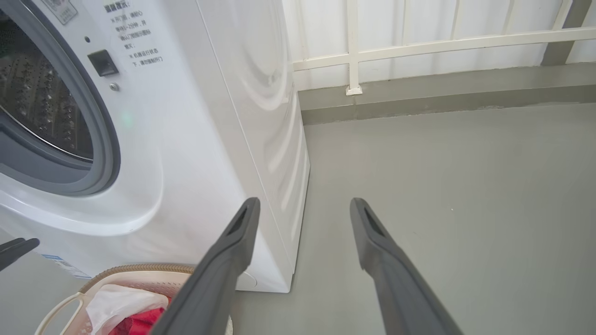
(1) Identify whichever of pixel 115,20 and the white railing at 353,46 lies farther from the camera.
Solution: the white railing at 353,46
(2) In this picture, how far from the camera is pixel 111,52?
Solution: 23 centimeters
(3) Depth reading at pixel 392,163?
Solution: 85 centimeters
